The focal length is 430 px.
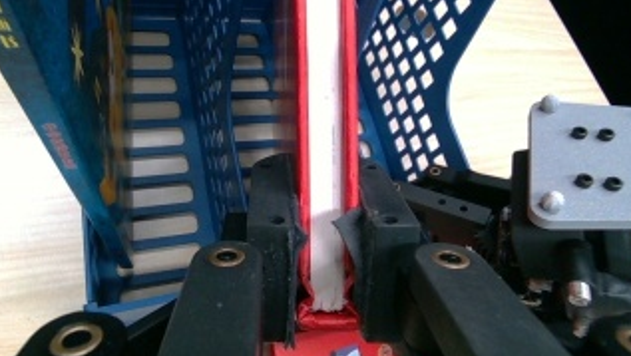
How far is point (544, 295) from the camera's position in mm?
167

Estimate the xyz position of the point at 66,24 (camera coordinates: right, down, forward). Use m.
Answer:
(-0.066, -0.041, 0.108)

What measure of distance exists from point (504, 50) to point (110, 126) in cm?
48.2

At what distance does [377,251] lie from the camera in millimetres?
80

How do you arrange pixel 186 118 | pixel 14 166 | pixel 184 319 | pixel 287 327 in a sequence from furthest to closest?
1. pixel 186 118
2. pixel 14 166
3. pixel 287 327
4. pixel 184 319

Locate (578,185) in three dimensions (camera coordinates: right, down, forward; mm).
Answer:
(79, 2, 138)

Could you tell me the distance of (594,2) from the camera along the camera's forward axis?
4.073 feet

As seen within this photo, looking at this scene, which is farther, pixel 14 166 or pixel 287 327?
pixel 14 166

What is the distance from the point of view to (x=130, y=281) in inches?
10.98

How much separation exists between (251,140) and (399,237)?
0.287 meters

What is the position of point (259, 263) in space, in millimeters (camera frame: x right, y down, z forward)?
(-9, 14, 71)

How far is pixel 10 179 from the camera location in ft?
0.903

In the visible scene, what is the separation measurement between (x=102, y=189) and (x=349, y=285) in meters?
0.121

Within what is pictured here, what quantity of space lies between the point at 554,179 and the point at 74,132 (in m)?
0.145

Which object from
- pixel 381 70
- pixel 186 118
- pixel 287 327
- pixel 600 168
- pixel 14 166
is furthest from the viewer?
pixel 381 70

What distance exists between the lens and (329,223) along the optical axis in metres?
0.091

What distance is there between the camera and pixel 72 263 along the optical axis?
27.2 cm

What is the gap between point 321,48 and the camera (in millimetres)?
92

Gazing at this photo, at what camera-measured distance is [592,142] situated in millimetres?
145

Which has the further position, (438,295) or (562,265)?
(562,265)

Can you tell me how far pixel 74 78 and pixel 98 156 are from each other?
1.77 inches

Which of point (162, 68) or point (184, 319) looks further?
point (162, 68)

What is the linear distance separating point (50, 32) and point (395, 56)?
12.23 inches
